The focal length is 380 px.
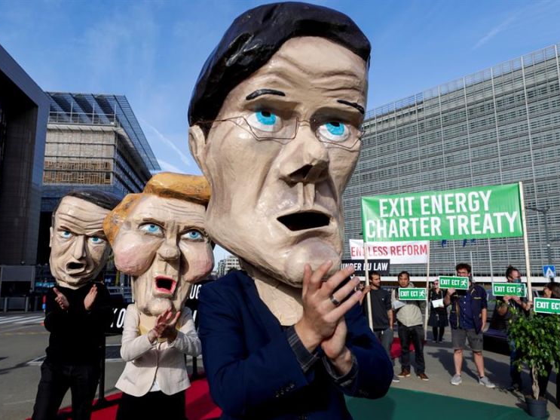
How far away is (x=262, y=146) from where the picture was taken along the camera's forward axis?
1.23m

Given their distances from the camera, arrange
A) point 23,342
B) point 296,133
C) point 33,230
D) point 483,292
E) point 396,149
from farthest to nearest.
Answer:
1. point 396,149
2. point 33,230
3. point 23,342
4. point 483,292
5. point 296,133

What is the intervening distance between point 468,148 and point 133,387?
1478 inches

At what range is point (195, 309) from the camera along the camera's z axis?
442cm

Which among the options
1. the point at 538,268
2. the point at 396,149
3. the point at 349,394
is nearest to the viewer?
the point at 349,394

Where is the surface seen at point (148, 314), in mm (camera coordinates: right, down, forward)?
(-894, 705, 2603)

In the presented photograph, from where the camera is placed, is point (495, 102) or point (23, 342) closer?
point (23, 342)

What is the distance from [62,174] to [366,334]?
136 feet

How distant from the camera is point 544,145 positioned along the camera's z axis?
30753mm

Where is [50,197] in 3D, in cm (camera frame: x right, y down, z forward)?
(-2122, -111, 3543)

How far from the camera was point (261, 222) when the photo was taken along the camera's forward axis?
3.89 ft

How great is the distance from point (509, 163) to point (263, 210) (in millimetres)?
36877

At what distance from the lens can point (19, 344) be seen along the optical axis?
865 cm

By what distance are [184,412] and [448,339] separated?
8.74 m

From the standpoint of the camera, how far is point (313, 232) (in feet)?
3.85

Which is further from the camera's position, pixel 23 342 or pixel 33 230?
pixel 33 230

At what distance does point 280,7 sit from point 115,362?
7.09 meters

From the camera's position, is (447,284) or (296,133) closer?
(296,133)

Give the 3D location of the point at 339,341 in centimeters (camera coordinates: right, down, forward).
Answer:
(15, 32, 94)

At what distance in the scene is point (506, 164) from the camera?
107ft

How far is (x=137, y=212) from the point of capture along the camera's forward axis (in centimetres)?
262

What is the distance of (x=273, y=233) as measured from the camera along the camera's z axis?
1161mm

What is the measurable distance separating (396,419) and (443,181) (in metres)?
35.4
